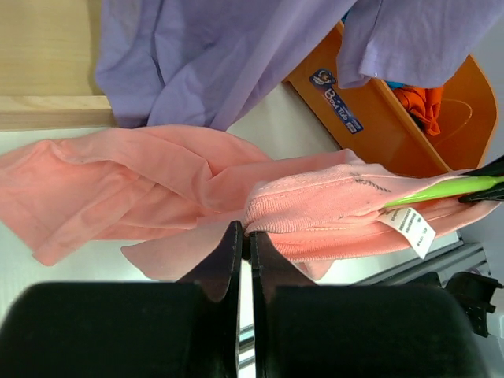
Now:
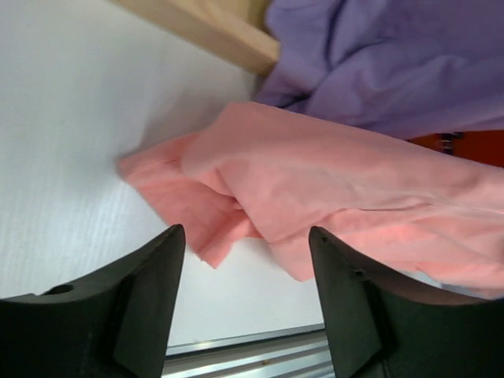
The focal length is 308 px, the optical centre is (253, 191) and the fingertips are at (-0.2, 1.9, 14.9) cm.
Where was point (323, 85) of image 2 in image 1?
[156, 105]
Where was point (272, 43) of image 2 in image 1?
[100, 98]
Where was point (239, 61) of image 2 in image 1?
[92, 122]
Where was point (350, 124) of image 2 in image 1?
[200, 122]
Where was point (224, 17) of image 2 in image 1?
[47, 101]
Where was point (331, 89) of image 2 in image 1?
[170, 103]
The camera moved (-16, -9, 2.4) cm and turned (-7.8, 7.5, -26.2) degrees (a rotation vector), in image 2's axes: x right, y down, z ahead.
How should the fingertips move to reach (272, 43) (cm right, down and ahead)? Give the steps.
Match in image 1: (100, 98)
Lens distortion: small
Corrected for the turn = (100, 98) rotated by (7.8, -7.5, 26.2) degrees = (112, -35)
Parallax in x = 112 - 272 = -160 px
Pixels from centre = 112 - 253 = -141 px
Depth = (focal length * move right - pixels from centre * move ahead) / parallax = (308 * (-16) - (-141) * 2.4) / (-160) = (-4928 - (-338.4)) / (-160) = -4589.6 / (-160) = 28.7 cm
Right of the camera = (x - centre x) * depth / focal length = (272 - 253) * 28.7 / 308 = 1.8 cm
Down from the camera = (y - centre y) * depth / focal length = (43 - 191) * 28.7 / 308 = -13.8 cm
Offset = (right, down, depth) - fingertips = (1.8, -13.8, 28.7) - (-0.2, 1.9, 14.9) = (2.0, -15.7, 13.8) cm
Would the fingertips close on that exact spot? no
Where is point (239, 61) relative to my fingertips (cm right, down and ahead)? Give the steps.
Match in image 1: (92, 122)
Lens distortion: small
Corrected for the turn = (92, 122) rotated by (7.8, -7.5, 26.2) degrees = (92, -14)
Parallax in x = 92 - 239 = -147 px
Pixels from centre = 92 - 253 = -161 px
Depth = (focal length * move right - pixels from centre * move ahead) / parallax = (308 * (-16) - (-161) * 2.4) / (-147) = (-4928 - (-386.4)) / (-147) = -4541.6 / (-147) = 30.9 cm
Right of the camera: about -1.4 cm
Down from the camera: about -13.2 cm
Offset = (right, down, depth) - fingertips = (-1.4, -13.2, 30.9) - (-0.2, 1.9, 14.9) = (-1.2, -15.1, 16.0) cm
Would the fingertips close on that exact spot? no
